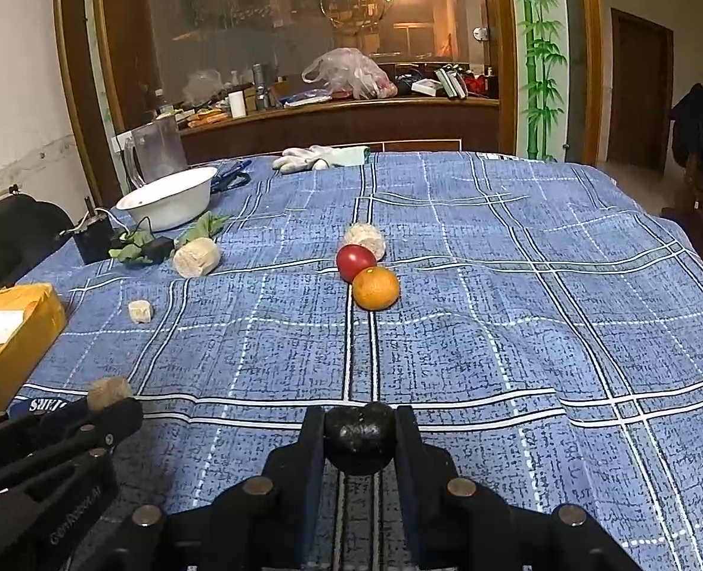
1. Okay, the small black round fruit located at (359,437) versus the spot at (274,176): which one's closer to the camera?
The small black round fruit located at (359,437)
2. How far apart are the spot at (575,194) and the spot at (473,408) in real space, point to point in centimeters?
37 cm
3. Need depth of the spot at (241,64) from the camera. Report lengths in centimeters.
101 cm
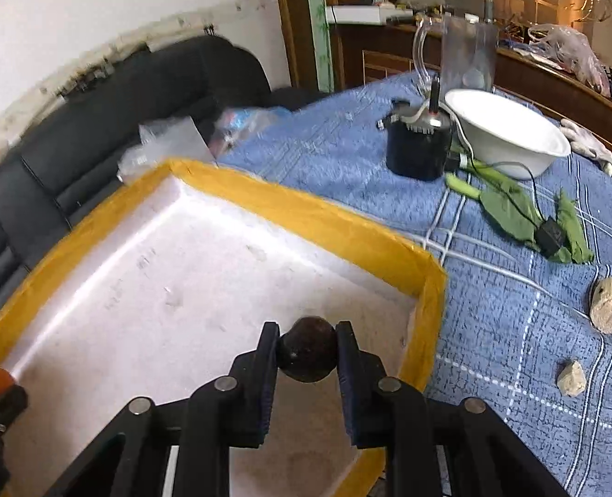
4. Okay, the spot at (118,307) versus the dark round fruit located at (309,355): which one's closer to the camera?
The dark round fruit located at (309,355)
5. How far apart are the dark round fruit located at (309,355) and the blue checked tabletop located at (517,306) in real space, point to point in centimeters?
14 cm
6. Need depth of the blue checked tabletop located at (517,306) from the camera. Report lengths in centimeters.
14 cm
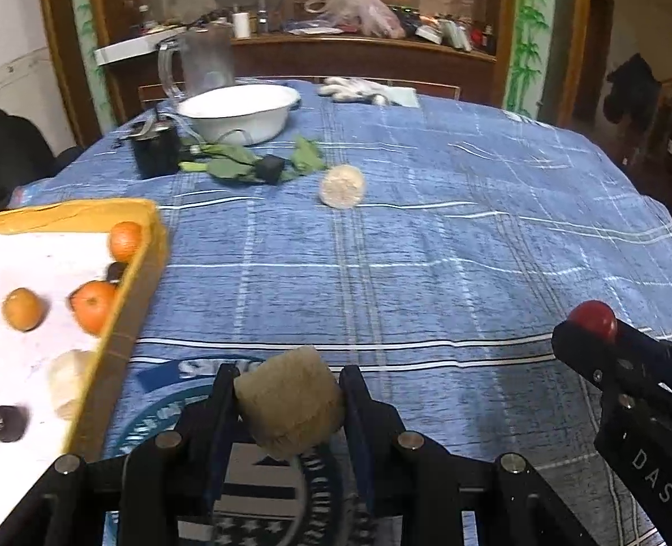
7. Okay, the box located at (11,218) versus the spot at (387,13): which one's closer to the camera?
The box located at (11,218)
8. How far apart are the spot at (155,219) and the desk located at (462,252) in real space, point to point in centimeters?
24 cm
9. Need depth of the desk located at (462,252) from the camera. Report lengths in centimeters.
27 cm
